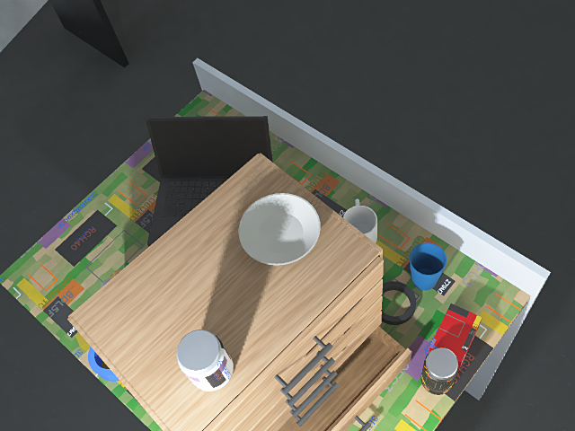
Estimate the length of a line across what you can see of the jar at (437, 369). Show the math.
Physical size ~ 6.5 cm
Opposite edges: (423, 365), (455, 376)
Apparent size = sqrt((455 - 423)**2 + (376 - 365)**2) = 34 px
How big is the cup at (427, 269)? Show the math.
Physical size ~ 11.1 cm
Opposite edges: (427, 242), (427, 289)
Apparent size = 289 - 242 = 47 px
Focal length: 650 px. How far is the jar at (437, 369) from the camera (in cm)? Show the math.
Distance from the camera = focal length * physical size / apparent size = 650 * 6.5 / 34 = 124.3 cm
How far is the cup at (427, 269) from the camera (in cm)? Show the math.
Distance from the camera = focal length * physical size / apparent size = 650 * 11.1 / 47 = 153.5 cm
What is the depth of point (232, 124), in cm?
163.8
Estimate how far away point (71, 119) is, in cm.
317.4
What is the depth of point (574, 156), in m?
2.752
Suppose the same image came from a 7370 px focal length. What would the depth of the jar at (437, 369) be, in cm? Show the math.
Distance from the camera = focal length * physical size / apparent size = 7370 * 6.5 / 34 = 1409.0 cm
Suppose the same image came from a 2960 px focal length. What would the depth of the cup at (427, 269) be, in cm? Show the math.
Distance from the camera = focal length * physical size / apparent size = 2960 * 11.1 / 47 = 699.1 cm
